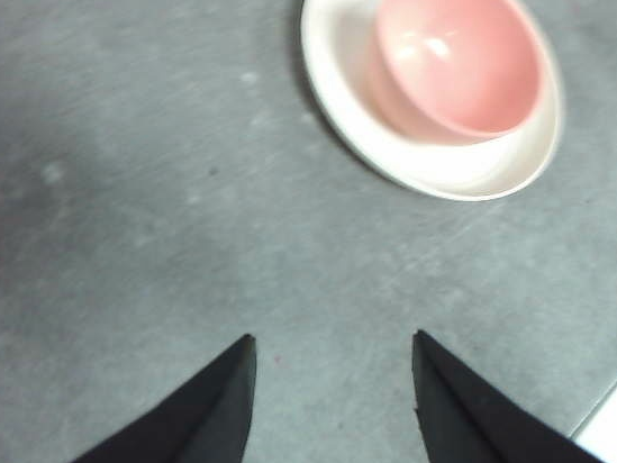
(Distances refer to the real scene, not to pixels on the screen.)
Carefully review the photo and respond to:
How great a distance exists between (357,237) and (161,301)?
0.392 ft

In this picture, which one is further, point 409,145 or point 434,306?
point 409,145

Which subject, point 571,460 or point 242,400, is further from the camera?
point 242,400

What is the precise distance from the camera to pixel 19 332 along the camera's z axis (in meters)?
0.24

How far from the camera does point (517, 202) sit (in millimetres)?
364

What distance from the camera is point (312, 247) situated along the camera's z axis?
0.30 m

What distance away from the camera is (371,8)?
0.37m

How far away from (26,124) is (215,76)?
0.10 metres

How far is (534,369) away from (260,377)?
0.18 meters

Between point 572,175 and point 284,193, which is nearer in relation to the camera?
point 284,193

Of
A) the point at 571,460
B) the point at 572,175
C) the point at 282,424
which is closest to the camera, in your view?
the point at 571,460

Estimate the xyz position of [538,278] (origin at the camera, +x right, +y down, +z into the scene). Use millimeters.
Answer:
(161, 33, 349)

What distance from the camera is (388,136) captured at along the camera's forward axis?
0.34m

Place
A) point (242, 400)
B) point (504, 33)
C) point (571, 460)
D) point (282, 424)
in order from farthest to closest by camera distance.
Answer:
point (504, 33) > point (282, 424) > point (242, 400) > point (571, 460)

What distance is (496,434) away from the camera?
0.08 meters

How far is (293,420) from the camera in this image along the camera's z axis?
10.53 inches

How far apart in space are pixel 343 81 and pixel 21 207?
0.20 metres

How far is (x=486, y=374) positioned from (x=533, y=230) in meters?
0.11

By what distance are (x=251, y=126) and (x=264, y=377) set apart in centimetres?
14.6

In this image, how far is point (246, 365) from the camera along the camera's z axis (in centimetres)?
11.0

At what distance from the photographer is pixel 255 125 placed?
0.31 m

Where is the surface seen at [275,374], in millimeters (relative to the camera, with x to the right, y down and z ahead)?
(-17, 75, 271)

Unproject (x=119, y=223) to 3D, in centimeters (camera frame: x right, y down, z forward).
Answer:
(-9.6, -0.4, 26.8)
